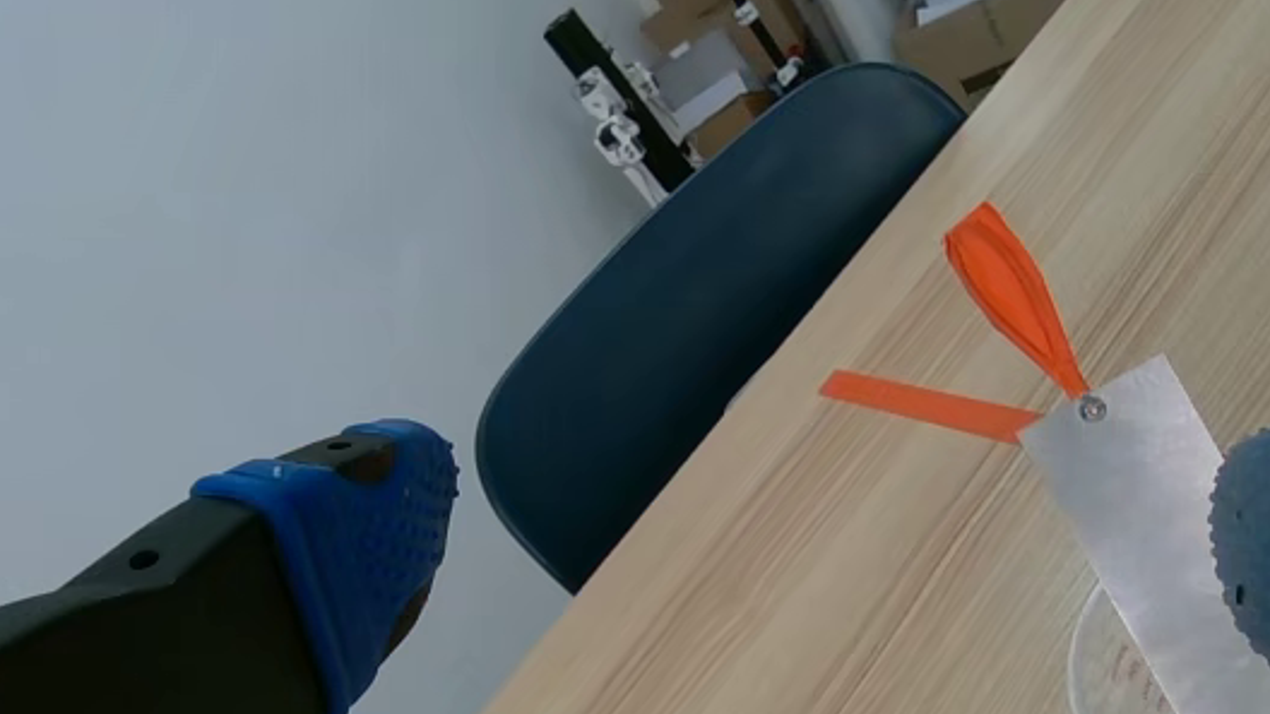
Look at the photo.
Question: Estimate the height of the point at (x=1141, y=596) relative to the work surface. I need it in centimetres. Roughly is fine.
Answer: 8

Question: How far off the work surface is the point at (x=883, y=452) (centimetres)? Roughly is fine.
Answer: 0

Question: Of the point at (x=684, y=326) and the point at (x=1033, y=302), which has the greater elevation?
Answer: point at (x=1033, y=302)

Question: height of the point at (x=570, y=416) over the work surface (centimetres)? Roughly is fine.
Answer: 4

